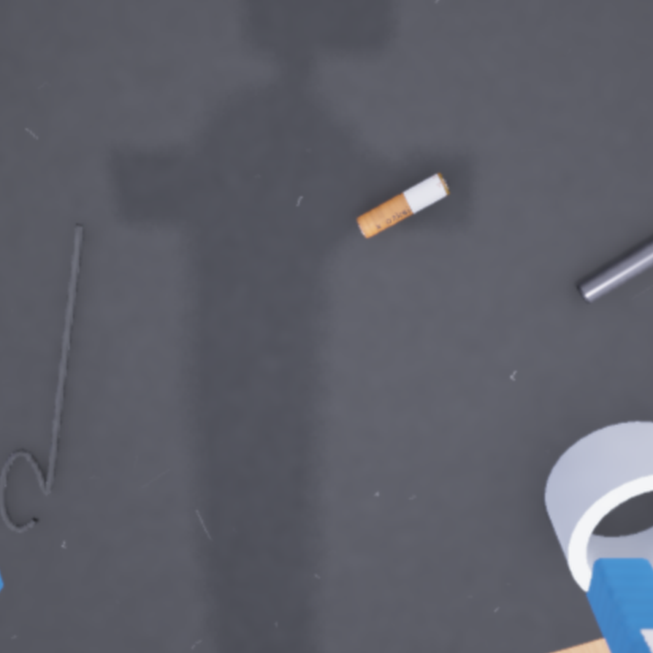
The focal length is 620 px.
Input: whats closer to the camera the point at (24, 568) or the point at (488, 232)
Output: The point at (488, 232).
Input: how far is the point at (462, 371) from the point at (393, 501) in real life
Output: 95 millimetres.
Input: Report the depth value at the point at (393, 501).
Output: 369 millimetres.
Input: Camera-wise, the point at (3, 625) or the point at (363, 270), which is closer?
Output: The point at (363, 270).
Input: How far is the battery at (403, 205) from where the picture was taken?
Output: 290 millimetres.
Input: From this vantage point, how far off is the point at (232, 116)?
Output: 289 millimetres.
